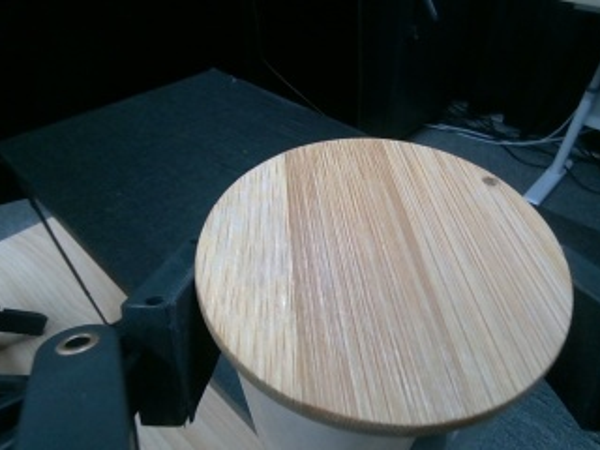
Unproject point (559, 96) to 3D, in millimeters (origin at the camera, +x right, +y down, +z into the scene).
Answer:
(1110, -550, 1647)

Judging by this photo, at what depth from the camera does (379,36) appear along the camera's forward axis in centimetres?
138.6

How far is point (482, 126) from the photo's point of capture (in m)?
1.85

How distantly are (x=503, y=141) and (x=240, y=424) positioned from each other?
1790 mm

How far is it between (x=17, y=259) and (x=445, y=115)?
1.87 meters

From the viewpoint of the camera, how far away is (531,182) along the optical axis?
1532 mm

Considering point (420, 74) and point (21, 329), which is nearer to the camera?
point (21, 329)

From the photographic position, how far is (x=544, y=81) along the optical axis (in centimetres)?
165.6

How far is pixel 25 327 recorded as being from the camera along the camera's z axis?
0.42 m

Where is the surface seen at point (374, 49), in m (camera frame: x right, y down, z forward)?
(0.265, -0.624, 1.430)

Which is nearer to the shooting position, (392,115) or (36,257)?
(36,257)

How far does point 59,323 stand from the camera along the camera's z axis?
432 millimetres

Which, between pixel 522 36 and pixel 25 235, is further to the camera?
pixel 522 36

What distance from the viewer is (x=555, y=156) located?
5.412 ft

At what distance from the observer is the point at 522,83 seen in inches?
67.99

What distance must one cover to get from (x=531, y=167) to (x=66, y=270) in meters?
1.68

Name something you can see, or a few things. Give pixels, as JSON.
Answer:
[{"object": "lid", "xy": [387, 272]}]

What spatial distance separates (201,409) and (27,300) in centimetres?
24.3
